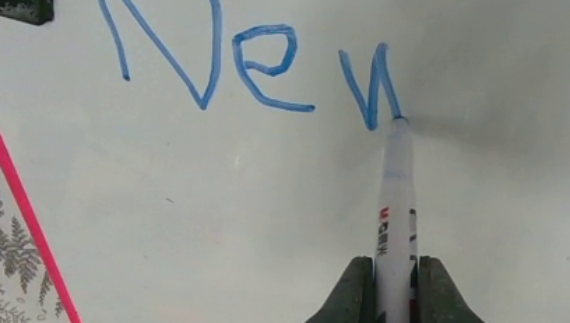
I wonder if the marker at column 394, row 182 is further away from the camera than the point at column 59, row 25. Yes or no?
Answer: No.
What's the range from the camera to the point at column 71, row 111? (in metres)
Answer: ~0.217 metres.
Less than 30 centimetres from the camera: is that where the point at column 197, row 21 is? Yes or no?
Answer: Yes.
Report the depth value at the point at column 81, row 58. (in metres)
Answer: ~0.200 metres.
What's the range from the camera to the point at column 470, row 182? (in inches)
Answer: ~7.1 inches.
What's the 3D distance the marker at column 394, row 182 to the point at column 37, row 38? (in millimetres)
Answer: ~120 millimetres.
